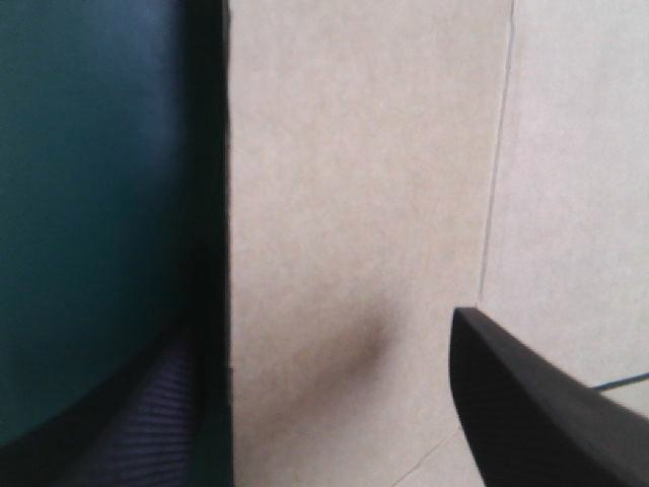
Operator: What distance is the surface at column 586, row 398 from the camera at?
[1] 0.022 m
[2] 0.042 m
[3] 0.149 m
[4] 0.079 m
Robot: 4
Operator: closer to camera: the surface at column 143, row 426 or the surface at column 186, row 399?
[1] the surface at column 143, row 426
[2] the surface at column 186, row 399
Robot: 1
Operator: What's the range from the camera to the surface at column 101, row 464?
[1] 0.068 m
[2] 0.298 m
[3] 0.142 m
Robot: 1
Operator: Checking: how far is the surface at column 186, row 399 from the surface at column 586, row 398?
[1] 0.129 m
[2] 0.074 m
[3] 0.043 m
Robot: 2
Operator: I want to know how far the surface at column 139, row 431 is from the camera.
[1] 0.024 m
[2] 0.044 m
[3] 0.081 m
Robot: 3
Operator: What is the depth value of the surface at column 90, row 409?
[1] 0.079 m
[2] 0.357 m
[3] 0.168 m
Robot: 1
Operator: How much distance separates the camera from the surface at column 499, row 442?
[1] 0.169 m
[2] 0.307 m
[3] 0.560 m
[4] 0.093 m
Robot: 4
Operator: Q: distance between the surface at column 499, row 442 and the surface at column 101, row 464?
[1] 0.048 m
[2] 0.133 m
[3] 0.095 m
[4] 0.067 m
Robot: 4
